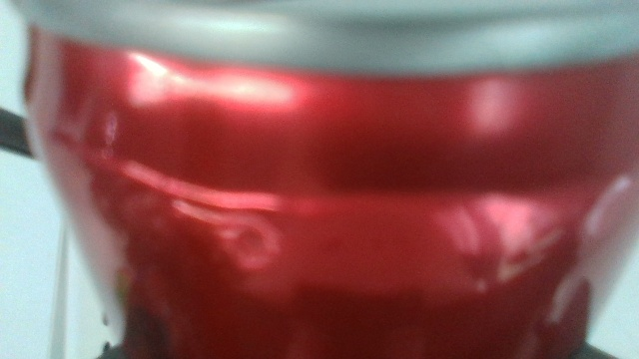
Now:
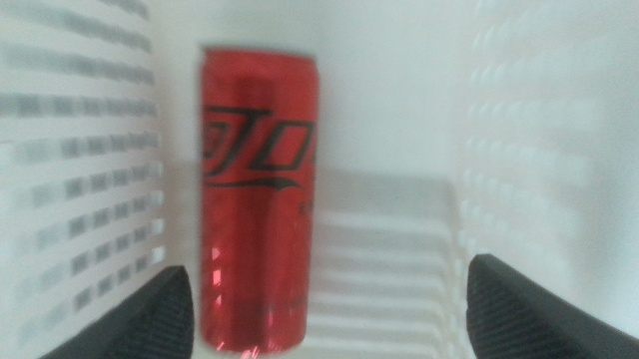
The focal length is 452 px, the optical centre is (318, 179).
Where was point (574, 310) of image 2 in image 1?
on the gripper
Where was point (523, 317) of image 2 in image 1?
on the gripper
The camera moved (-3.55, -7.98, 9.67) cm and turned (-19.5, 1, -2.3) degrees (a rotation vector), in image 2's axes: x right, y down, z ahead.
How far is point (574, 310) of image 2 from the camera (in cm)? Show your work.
Match in image 1: it moves with the camera, so can't triangulate
Estimated depth: about 8.8 cm
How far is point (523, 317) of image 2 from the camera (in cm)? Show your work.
Match in image 1: it moves with the camera, so can't triangulate
Estimated depth: about 9.2 cm
